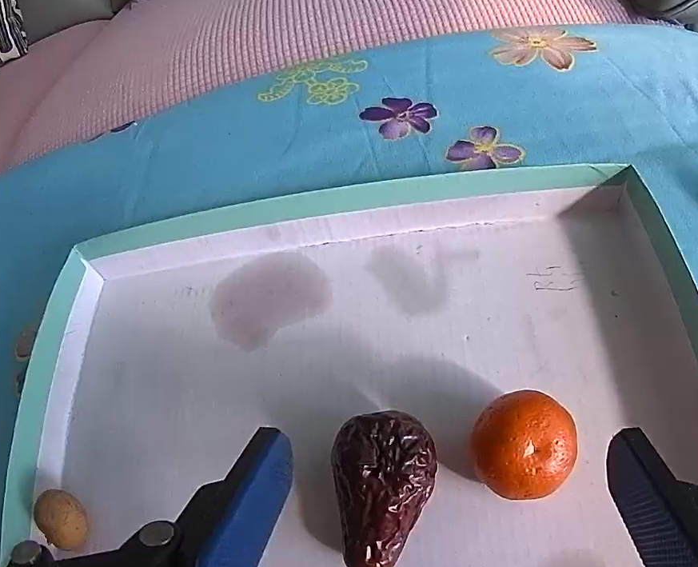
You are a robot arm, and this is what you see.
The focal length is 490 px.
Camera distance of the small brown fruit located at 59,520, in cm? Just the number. 16.2
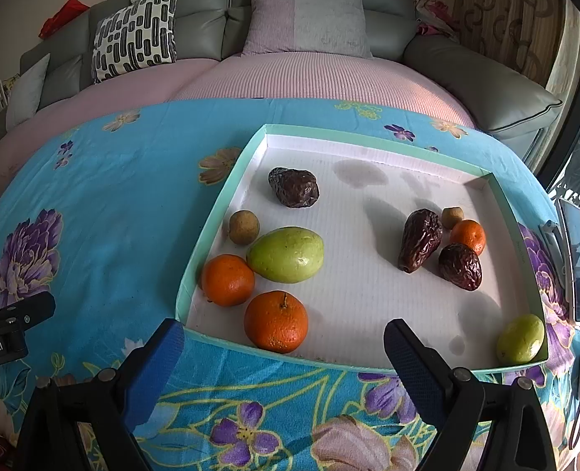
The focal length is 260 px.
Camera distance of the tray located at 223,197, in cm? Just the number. 20.4
